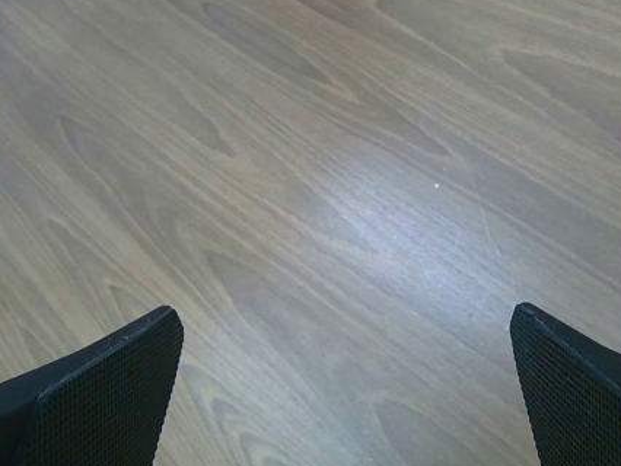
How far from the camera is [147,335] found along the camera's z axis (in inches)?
5.17

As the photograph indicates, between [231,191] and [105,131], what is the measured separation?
5.76 inches

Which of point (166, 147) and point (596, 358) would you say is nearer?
point (596, 358)

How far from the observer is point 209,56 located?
0.46 meters

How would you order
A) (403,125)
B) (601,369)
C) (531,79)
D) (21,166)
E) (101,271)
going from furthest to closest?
(21,166), (101,271), (403,125), (531,79), (601,369)

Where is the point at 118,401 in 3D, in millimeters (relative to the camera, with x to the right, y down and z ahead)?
(-38, 33, 116)

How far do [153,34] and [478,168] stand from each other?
312 millimetres

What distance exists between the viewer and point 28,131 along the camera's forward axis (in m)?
0.53

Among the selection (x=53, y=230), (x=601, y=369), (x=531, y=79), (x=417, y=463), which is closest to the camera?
(x=601, y=369)

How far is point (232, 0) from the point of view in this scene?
0.47 metres

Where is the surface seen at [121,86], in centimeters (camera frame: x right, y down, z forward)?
(-15.6, -12.2, 49.3)

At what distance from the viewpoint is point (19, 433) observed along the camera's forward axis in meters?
0.09

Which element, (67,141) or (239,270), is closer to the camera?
(239,270)

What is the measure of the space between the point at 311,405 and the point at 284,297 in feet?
0.22

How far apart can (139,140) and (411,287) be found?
258mm

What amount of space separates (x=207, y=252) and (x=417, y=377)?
0.17 meters

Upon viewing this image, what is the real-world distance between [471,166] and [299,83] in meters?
0.14

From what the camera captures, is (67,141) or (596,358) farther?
(67,141)

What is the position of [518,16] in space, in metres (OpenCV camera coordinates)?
(0.129, -0.135, 0.346)

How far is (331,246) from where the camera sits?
35.6cm

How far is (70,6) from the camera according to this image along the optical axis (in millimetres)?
562

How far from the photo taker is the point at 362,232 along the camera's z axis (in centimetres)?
34.9

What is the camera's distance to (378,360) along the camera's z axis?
0.32m
